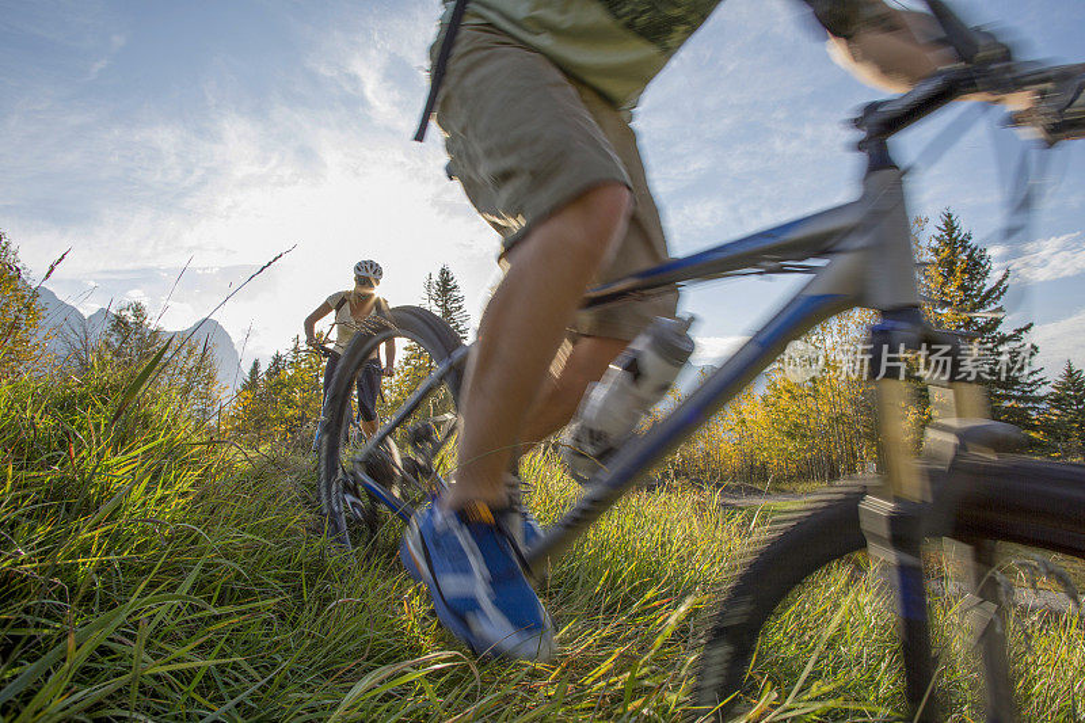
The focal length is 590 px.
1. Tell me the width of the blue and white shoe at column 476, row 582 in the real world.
~13.0 cm.
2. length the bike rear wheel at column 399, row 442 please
~54.7 cm.
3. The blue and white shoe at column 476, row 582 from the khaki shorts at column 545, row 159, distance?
~53.2 cm.
